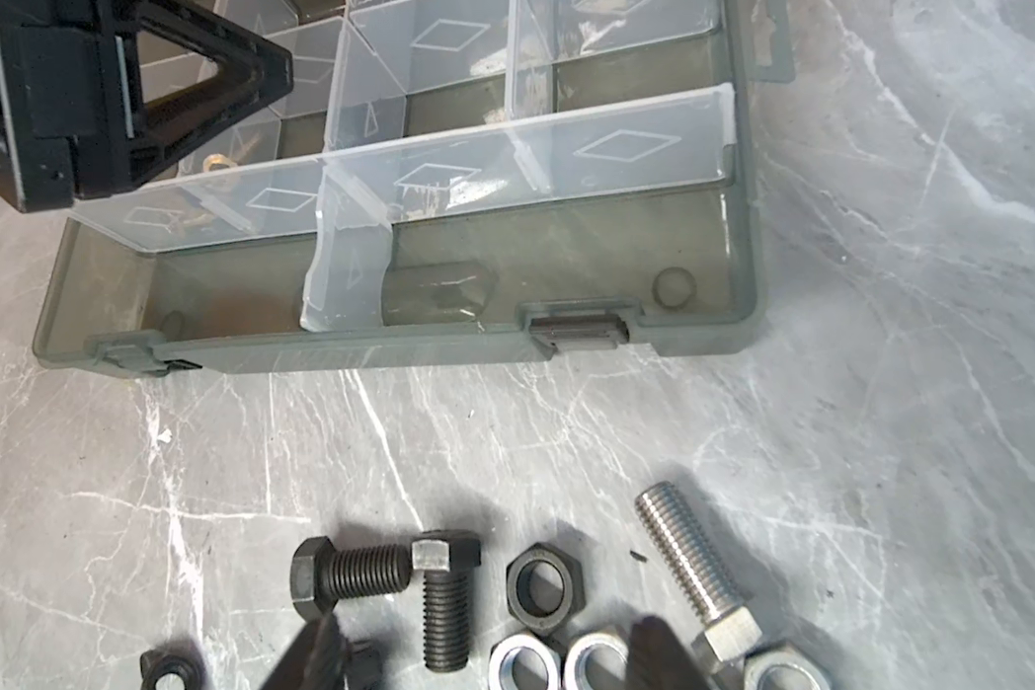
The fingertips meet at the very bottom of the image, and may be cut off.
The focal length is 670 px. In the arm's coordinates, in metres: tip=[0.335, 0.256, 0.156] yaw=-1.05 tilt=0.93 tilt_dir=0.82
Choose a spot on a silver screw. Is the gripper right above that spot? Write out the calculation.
Silver screw: pixel (699, 575)
Where the gripper would land: (635, 607)
Error right in the picture ≈ 0.022 m
Error up in the picture ≈ 0.009 m
Picture right, in the arm's axes = (cos(yaw), sin(yaw)) = (cos(-1.05), sin(-1.05)) = (0.498, -0.867)
Picture up, in the arm's axes = (-sin(yaw), cos(yaw)) = (0.867, 0.498)
Move = error right * picture right + error up * picture up = 0.022 * (0.498, -0.867) + 0.009 * (0.867, 0.498) = (0.019, -0.015) m
Goal = tip + move = (0.335, 0.256) + (0.019, -0.015) = (0.354, 0.241) m
Length of the move = sqrt(0.019^2 + (-0.015)^2) = 0.024 m
Lined up (within 0.02 m)? 0.024 >= 0.02, so no
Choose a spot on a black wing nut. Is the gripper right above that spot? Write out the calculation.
Black wing nut: pixel (171, 688)
Where the gripper would land: (635, 607)
Error right in the picture ≈ -0.187 m
Error up in the picture ≈ -0.029 m
Picture right, in the arm's axes = (cos(yaw), sin(yaw)) = (cos(-1.05), sin(-1.05)) = (0.498, -0.867)
Picture up, in the arm's axes = (-sin(yaw), cos(yaw)) = (0.867, 0.498)
Move = error right * picture right + error up * picture up = -0.187 * (0.498, -0.867) + (-0.029) * (0.867, 0.498) = (-0.118, 0.148) m
Goal = tip + move = (0.335, 0.256) + (-0.118, 0.148) = (0.217, 0.404) m
Length of the move = sqrt((-0.118)^2 + 0.148^2) = 0.189 m
Lined up (within 0.02 m)? 0.189 >= 0.02, so no
